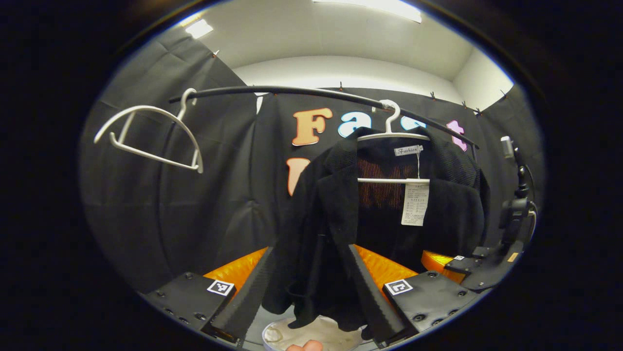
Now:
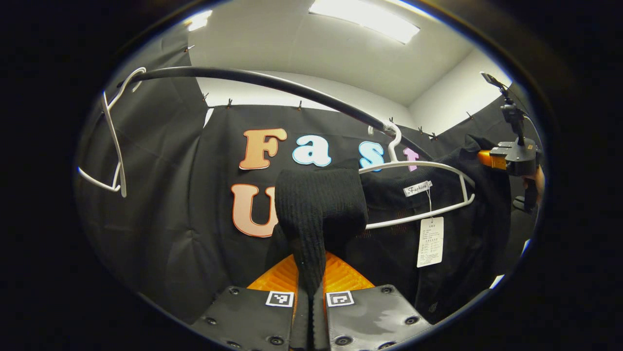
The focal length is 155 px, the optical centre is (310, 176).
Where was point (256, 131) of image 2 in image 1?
[304, 112]
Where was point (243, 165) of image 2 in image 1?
[295, 142]
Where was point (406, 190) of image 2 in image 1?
[396, 150]
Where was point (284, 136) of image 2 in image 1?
[330, 115]
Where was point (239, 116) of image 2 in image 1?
[287, 101]
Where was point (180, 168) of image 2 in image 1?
[240, 150]
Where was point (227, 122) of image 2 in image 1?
[277, 107]
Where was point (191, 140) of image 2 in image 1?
[247, 126]
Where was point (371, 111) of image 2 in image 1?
[411, 88]
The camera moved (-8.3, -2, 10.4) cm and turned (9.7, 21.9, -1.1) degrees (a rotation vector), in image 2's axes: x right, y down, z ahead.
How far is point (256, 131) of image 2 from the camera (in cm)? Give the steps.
Match in image 1: (304, 112)
Lens distortion: too large to triangulate
Depth by eye ≈ 87.4 cm
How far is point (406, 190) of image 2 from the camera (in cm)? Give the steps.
Match in image 1: (396, 150)
Lens distortion: too large to triangulate
Depth by eye ≈ 17.7 cm
